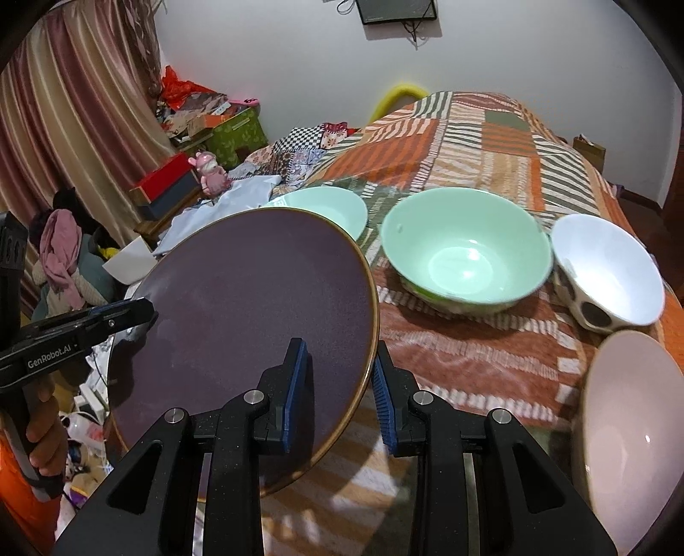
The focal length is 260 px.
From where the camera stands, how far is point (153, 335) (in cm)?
15.7

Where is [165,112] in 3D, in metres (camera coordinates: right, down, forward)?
(-1.232, -1.247, 1.323)

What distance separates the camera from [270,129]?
1.63 meters

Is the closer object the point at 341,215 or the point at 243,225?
the point at 243,225

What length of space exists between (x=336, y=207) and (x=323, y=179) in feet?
0.38

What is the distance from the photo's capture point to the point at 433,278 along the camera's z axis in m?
0.23

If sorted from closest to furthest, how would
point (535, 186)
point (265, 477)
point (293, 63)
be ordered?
point (265, 477) → point (535, 186) → point (293, 63)

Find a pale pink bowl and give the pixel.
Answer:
(629, 432)

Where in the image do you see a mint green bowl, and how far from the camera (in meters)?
(466, 256), 0.231 meters

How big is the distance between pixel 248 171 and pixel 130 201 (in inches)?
35.75

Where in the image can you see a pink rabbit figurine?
(212, 173)

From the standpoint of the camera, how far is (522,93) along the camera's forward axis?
0.89 metres

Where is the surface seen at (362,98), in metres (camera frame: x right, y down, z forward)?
(0.167, -1.112, 1.293)

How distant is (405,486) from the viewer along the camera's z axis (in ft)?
0.39

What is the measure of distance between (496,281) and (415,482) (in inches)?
6.84

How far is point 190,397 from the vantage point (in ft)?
0.42

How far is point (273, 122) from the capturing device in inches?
61.90

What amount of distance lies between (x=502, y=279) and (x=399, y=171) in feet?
0.85

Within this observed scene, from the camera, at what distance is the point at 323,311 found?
13.0cm

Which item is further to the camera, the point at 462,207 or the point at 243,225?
the point at 462,207
